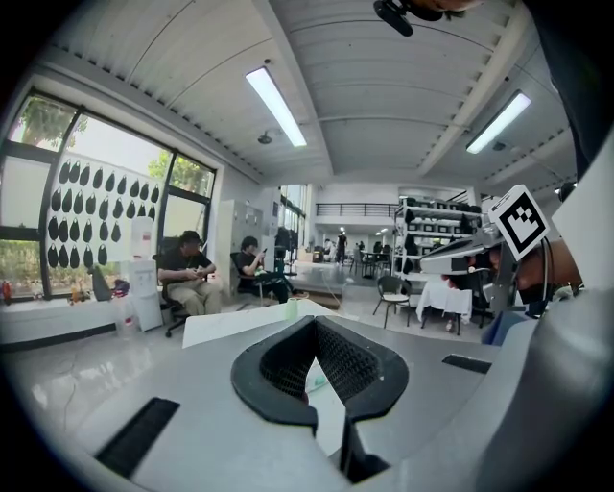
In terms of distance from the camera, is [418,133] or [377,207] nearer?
[418,133]

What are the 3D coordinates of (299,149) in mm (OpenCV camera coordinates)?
(-213, -1778, 2407)

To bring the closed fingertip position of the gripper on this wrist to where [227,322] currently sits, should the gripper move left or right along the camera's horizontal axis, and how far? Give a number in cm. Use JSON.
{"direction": "left", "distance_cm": 38.6}

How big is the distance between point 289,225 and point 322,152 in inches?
124.94

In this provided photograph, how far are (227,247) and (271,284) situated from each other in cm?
105.0

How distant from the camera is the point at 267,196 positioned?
3.960 meters

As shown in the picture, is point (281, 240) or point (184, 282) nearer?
point (184, 282)

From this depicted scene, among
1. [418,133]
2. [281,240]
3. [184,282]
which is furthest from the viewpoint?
[281,240]

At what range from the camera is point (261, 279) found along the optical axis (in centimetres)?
198.4

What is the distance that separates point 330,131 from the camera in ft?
6.153

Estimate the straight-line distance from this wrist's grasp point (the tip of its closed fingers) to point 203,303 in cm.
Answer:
180.4

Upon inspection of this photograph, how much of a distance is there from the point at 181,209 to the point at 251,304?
2.062m

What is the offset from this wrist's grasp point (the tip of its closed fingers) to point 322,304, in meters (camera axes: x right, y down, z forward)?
(0.203, 1.031, 2.411)

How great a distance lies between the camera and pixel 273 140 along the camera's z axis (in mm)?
2136

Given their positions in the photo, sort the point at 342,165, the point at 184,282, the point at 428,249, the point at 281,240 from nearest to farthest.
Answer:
1. the point at 184,282
2. the point at 428,249
3. the point at 342,165
4. the point at 281,240

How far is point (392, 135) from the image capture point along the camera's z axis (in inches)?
68.67

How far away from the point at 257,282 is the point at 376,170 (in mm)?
3185

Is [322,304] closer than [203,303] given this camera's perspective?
No

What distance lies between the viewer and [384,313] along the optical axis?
221.8cm

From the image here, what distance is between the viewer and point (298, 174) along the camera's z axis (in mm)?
3228

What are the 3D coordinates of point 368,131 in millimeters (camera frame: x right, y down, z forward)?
(870, -1718, 1769)

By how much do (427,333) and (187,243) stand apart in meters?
3.199

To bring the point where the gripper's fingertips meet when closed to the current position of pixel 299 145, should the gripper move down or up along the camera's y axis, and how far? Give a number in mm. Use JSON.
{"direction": "up", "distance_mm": 1477}

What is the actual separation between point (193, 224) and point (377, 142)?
11.638 ft

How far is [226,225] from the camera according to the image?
2317 millimetres

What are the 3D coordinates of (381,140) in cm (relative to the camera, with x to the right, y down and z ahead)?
(114.6, -170.3, 193.1)

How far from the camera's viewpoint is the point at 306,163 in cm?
292.4
